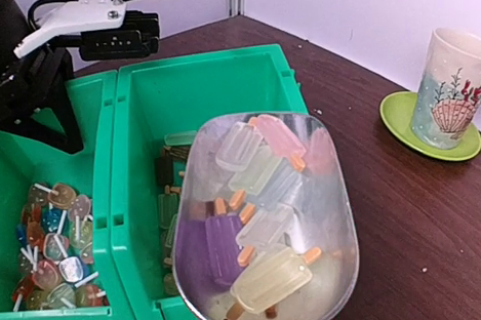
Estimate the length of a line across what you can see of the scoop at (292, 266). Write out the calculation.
Physical size ~ 5.6 cm
Edge pixels: (173, 266), (358, 266)
Size in pixels = 358 - 173 = 185 px
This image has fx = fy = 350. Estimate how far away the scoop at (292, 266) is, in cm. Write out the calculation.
Distance from the camera = focal length * physical size / size in pixels = 350 * 5.6 / 185 = 10.6 cm
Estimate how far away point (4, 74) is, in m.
0.169
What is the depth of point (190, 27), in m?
0.702
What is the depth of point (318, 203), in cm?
12.3
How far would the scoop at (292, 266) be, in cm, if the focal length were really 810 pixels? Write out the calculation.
Distance from the camera = focal length * physical size / size in pixels = 810 * 5.6 / 185 = 24.5 cm
